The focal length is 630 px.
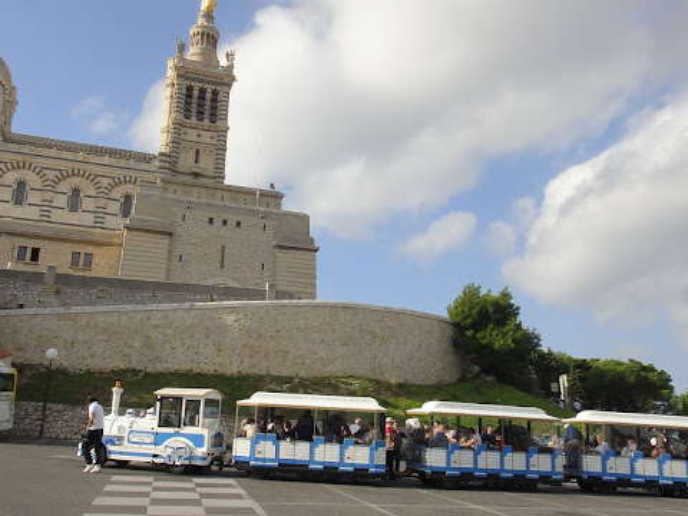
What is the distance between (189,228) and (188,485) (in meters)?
28.9

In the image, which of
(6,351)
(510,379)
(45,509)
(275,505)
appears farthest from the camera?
(510,379)

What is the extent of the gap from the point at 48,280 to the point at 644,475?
24312 mm

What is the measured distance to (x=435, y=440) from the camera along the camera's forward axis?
49.9ft

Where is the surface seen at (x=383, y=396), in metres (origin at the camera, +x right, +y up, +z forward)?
(1.66, -5.89, 27.12)

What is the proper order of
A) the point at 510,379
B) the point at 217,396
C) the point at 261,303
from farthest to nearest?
the point at 510,379 > the point at 261,303 > the point at 217,396

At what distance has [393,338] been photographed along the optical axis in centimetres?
3061

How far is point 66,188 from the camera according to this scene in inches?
1820

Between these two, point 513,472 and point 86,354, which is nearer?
point 513,472

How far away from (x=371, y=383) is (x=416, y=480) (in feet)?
39.3

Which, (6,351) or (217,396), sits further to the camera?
(6,351)

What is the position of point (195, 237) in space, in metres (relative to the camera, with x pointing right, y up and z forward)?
(-9.27, 1.30, 39.18)

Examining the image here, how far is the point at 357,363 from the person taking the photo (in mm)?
29045

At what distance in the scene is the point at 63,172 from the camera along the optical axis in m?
46.5

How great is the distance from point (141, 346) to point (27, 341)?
4325mm

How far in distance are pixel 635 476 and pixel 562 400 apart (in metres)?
24.9

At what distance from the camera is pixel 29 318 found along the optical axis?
80.6 feet

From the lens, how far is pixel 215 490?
1125 centimetres

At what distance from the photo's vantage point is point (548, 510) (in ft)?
37.7

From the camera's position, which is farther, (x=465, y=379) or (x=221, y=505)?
(x=465, y=379)

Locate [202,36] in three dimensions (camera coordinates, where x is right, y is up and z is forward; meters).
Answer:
(-14.10, 22.09, 62.61)

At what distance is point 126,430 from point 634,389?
153 feet

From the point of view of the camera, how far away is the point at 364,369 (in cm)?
2913
